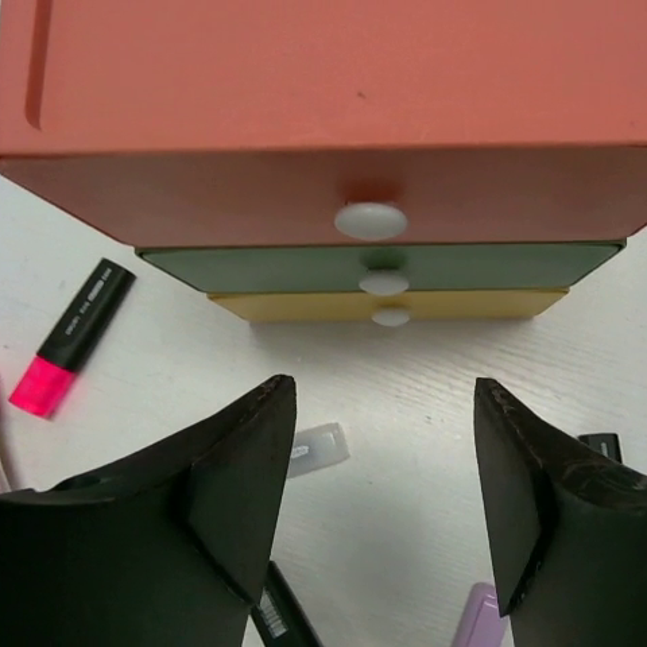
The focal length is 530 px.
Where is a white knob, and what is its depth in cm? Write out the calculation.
Pixel: (367, 221)
Endpoints: (334, 221), (406, 221)
Span in the image = 406 - 334 = 72 px
Physical span ≈ 2.1 cm
Distance from the camera = focal length · physical span / span in the image = 530 · 2.1 / 72 = 15.5 cm
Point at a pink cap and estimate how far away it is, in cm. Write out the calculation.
Pixel: (43, 384)
Endpoints: (27, 412), (56, 366)
Span in the image = √((56 - 27)² + (412 - 366)²) = 54 px
Physical span ≈ 3.2 cm
Distance from the camera = focal length · physical span / span in the image = 530 · 3.2 / 54 = 31.4 cm
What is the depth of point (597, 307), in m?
0.343
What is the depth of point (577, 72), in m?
0.128
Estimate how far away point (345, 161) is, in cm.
13.1
